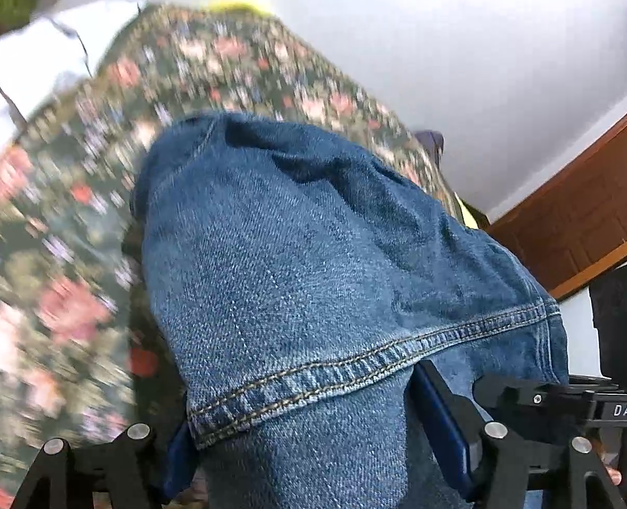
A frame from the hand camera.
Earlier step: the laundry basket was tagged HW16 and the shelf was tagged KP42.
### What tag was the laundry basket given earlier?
The laundry basket was tagged HW16.

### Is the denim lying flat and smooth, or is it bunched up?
It is bunched up, with folds and creases.

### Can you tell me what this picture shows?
Black grippers are at a piece of blue denim clothing in front of a dark green floral fabric, with a pale wall and a brown wooden panel behind.

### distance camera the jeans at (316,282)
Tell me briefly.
The depth of the jeans at (316,282) is 0.124 m.

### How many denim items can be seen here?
Just one

